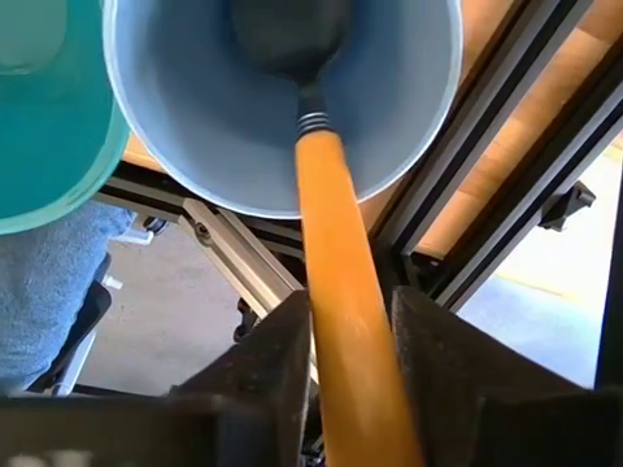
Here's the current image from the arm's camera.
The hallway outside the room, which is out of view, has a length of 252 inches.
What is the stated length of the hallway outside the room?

The hallway is stated to be 252 inches long.

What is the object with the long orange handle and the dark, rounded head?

A spoon-like kitchen utensil

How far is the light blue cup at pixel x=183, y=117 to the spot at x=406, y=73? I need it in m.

0.059m

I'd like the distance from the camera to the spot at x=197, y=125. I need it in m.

0.116m

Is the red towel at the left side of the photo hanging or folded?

The towel at the left side is blue, not red.

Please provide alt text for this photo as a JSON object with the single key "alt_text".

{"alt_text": "A gripper holds an orange-handled utensil with its dark head inside a light blue container, beside a teal container."}

